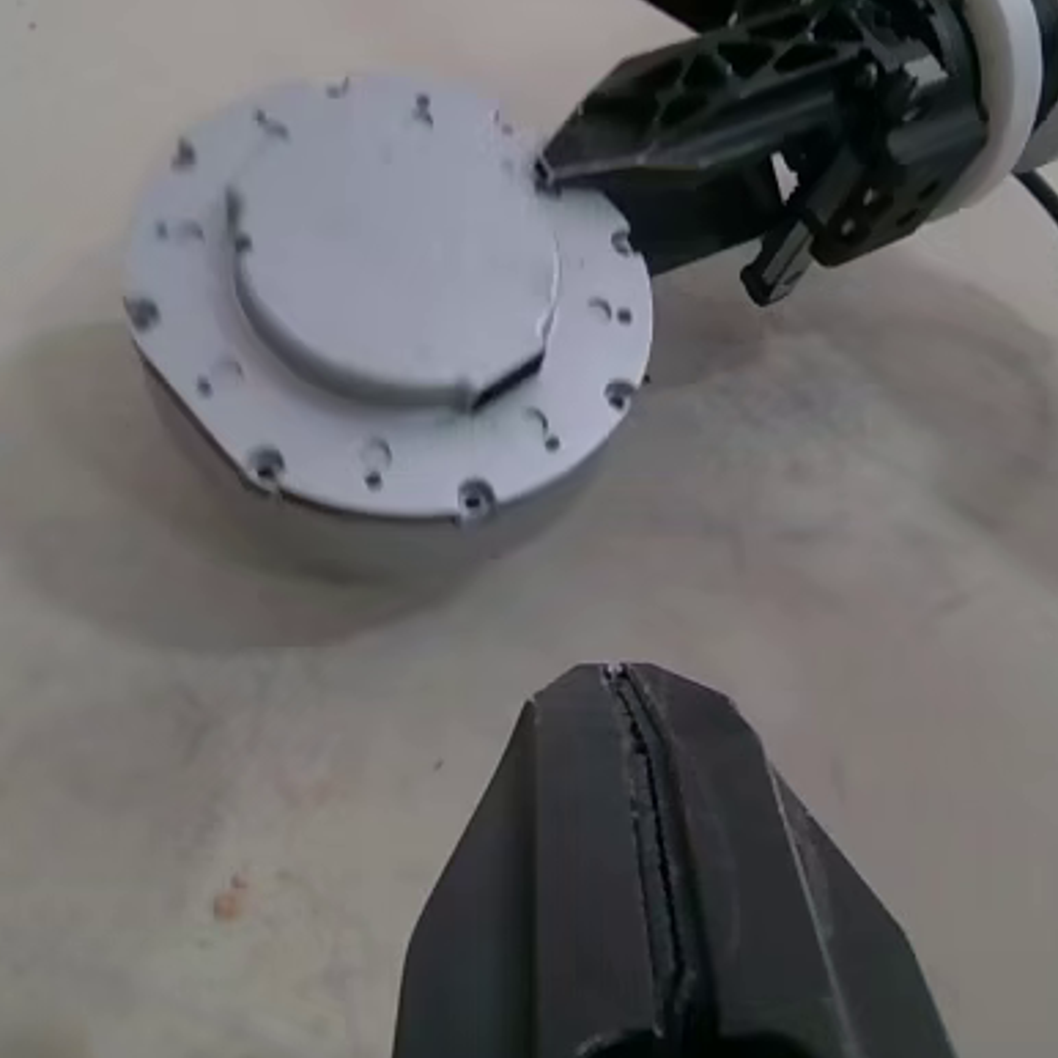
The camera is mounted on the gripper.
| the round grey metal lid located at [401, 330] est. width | 9.2 centimeters. |
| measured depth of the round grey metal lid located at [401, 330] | 17.9 centimeters. |
